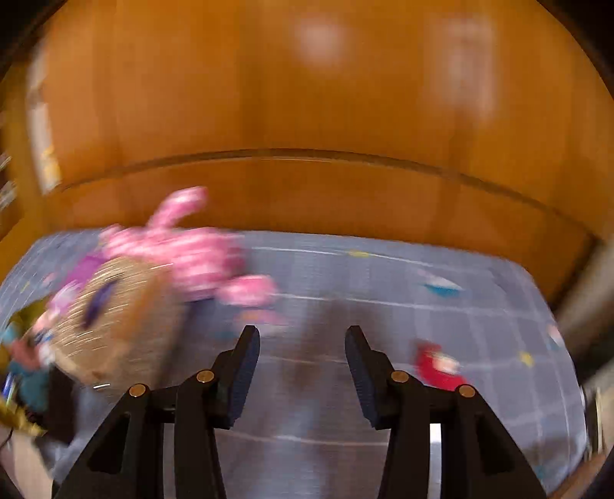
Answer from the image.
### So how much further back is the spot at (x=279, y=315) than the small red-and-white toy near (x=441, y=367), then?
about 0.104m

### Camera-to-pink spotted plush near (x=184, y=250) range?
about 0.264m

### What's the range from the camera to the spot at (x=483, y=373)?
about 0.243m

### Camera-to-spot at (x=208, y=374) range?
about 0.075m

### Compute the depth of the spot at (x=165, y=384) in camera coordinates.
about 0.234m

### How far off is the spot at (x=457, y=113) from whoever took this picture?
about 0.295m

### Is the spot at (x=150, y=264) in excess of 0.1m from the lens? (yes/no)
yes

